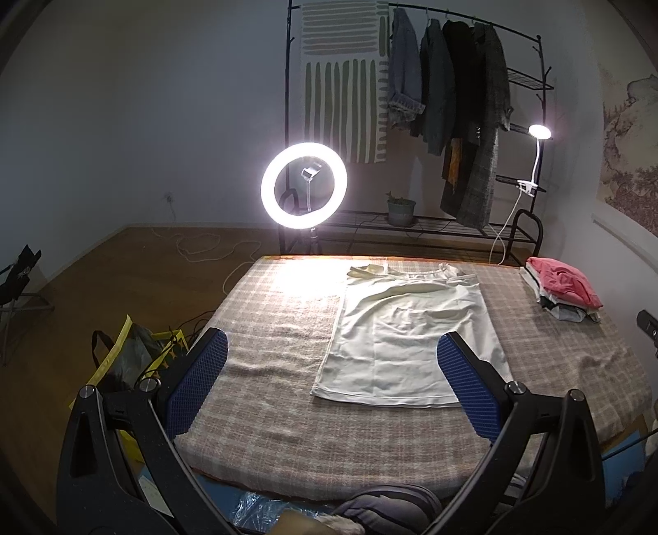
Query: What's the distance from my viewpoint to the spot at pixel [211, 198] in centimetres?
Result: About 180.7 cm
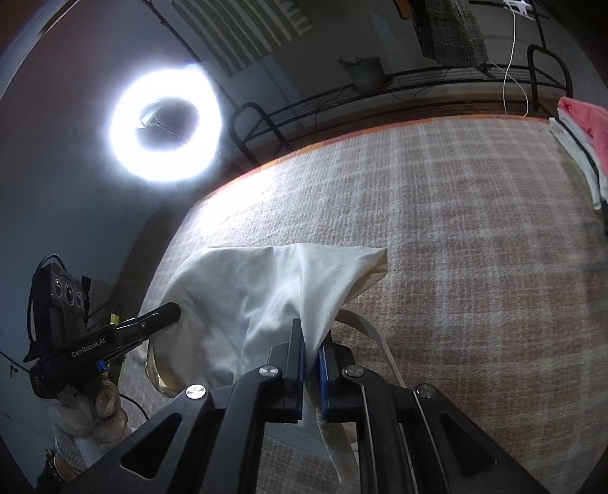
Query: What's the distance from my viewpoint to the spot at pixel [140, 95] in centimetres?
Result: About 30.1 cm
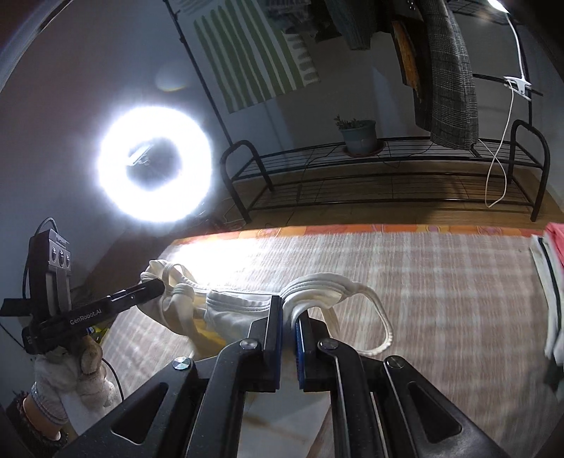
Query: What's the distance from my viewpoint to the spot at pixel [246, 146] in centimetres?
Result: About 108.2 cm
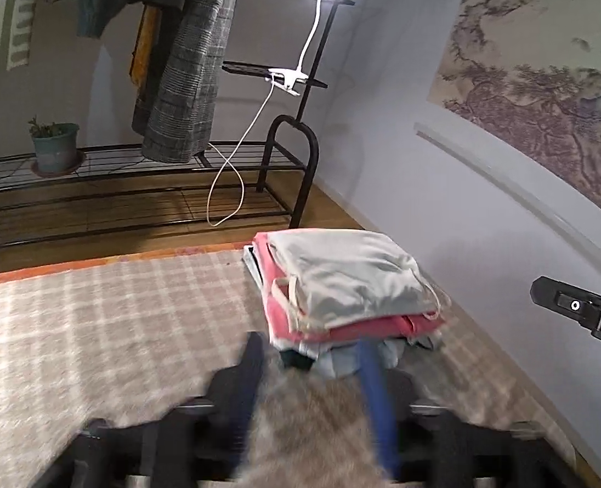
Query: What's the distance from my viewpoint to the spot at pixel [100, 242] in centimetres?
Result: About 93.0 cm
